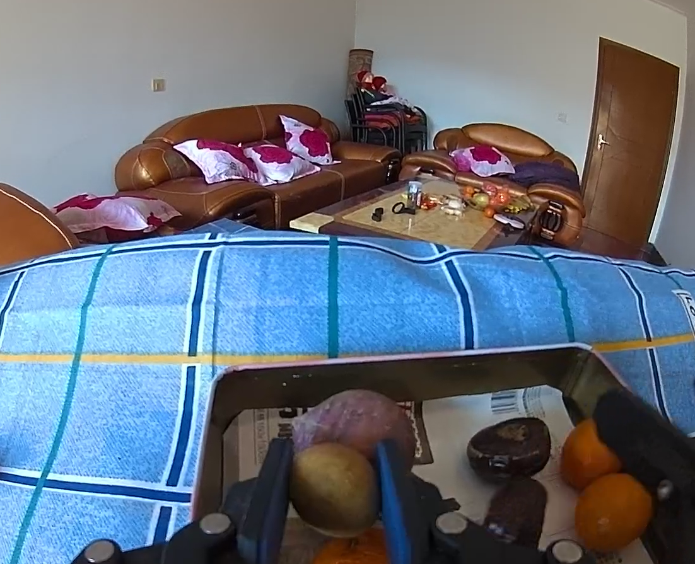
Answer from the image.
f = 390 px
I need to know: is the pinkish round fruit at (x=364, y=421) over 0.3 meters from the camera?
No.

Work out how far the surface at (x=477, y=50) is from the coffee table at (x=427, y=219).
Approx. 3.04 meters.

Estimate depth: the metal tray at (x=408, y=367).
Approx. 0.17 meters.

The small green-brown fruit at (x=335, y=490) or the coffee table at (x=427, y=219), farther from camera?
The coffee table.

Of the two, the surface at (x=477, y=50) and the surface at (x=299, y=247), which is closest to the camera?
The surface at (x=299, y=247).

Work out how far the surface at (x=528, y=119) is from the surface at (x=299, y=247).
Approx. 4.04 meters.

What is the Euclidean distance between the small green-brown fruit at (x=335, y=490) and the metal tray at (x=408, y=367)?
Approx. 0.09 meters.

